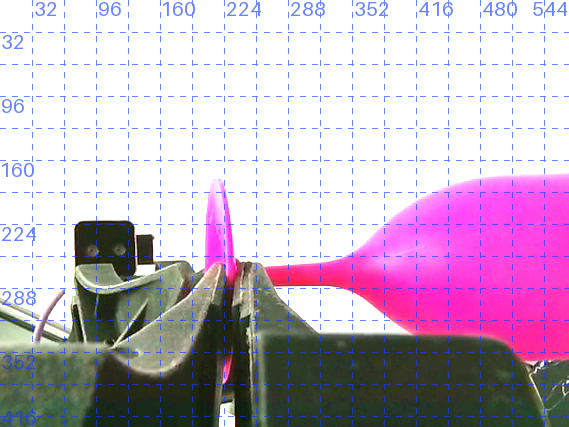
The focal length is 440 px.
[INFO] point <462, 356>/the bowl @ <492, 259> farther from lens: bowl @ <492, 259>
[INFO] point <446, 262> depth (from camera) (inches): 6.4
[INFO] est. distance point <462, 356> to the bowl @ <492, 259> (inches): 5.4
